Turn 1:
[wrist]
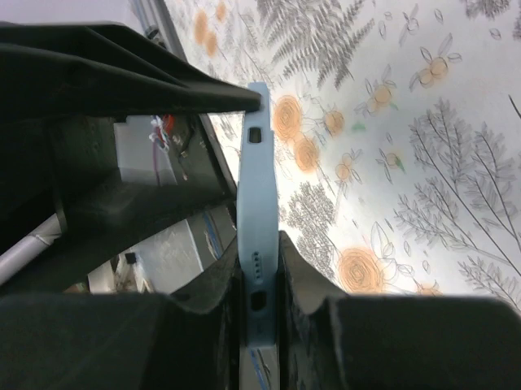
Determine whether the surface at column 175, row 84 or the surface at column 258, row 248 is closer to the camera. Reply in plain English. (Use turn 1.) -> It looks like the surface at column 258, row 248 is nearer.
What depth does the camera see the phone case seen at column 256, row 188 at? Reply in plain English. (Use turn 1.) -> Roughly 4 in from the viewpoint.
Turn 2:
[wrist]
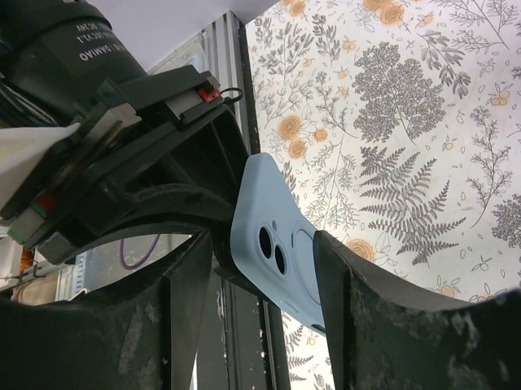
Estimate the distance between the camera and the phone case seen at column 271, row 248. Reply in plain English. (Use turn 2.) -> 6 in or so.
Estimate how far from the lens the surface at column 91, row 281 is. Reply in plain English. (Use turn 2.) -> The camera is 27 in from the surface at column 91, row 281.
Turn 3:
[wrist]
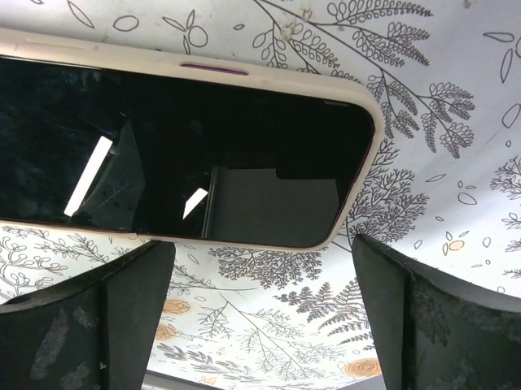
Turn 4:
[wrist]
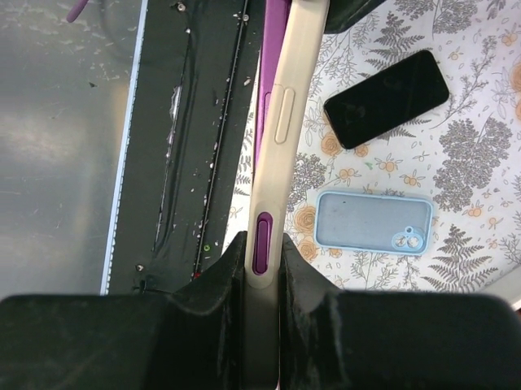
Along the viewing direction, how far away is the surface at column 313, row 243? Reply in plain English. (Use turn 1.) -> The surface at column 313, row 243 sits about 11 in away.
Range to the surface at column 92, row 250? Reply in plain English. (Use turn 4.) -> 18 in from the camera.
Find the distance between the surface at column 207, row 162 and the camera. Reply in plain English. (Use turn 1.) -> Close to 17 in.
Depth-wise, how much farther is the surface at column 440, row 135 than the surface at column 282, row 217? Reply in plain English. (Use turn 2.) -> Just about 7 in.
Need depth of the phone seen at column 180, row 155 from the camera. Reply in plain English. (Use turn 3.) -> Its depth is about 4 in.
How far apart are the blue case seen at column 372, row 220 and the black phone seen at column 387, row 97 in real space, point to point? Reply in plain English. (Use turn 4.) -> The distance is about 6 in.
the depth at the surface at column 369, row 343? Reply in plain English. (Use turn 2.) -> Roughly 3 in.
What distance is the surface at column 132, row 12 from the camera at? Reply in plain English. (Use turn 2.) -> Maybe 25 in.
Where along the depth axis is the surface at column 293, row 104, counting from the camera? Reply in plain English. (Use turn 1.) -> 11 in from the camera.
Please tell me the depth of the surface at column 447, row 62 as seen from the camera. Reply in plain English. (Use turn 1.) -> It's roughly 7 in from the lens.
